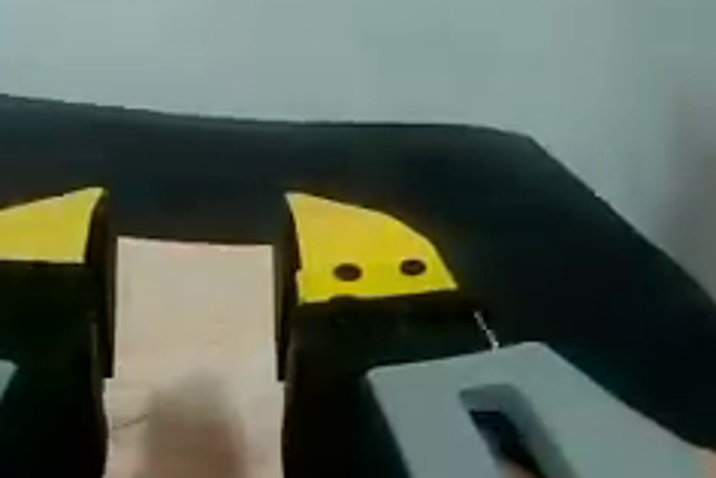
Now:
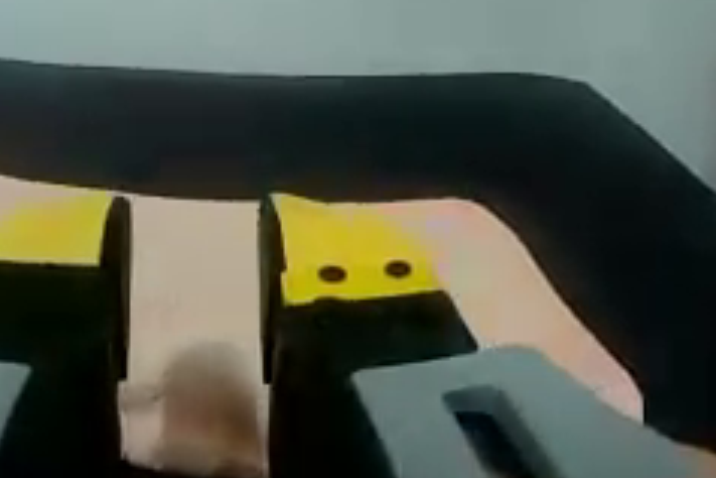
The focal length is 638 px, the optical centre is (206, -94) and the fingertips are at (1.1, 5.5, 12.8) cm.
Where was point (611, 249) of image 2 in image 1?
[556, 305]
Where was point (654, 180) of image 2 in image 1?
[605, 235]
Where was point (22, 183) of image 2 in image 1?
out of view
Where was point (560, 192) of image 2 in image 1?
[507, 246]
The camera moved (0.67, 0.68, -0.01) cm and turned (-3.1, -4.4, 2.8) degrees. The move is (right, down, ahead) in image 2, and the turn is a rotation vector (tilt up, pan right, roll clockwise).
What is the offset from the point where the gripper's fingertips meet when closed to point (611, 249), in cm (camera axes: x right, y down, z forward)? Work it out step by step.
Match in image 1: (556, 305)
Lens distortion: too large to triangulate
Depth by eye ≈ 19.1 cm
Right of the camera ≈ 16.3 cm
Down from the camera ≈ 13.8 cm
From the fingertips = (right, down, depth) - fingertips = (16.3, 13.8, 19.1) - (1.1, 5.5, 12.8) = (15.2, 8.3, 6.3) cm
Between the fingers? no
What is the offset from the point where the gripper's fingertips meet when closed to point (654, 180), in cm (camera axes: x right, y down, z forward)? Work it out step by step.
Match in image 1: (605, 235)
Lens distortion: too large to triangulate
Depth by eye ≈ 25.0 cm
Right of the camera ≈ 23.4 cm
Down from the camera ≈ 14.3 cm
From the fingertips = (right, down, depth) - fingertips = (23.4, 14.3, 25.0) - (1.1, 5.5, 12.8) = (22.3, 8.8, 12.2) cm
Between the fingers? no
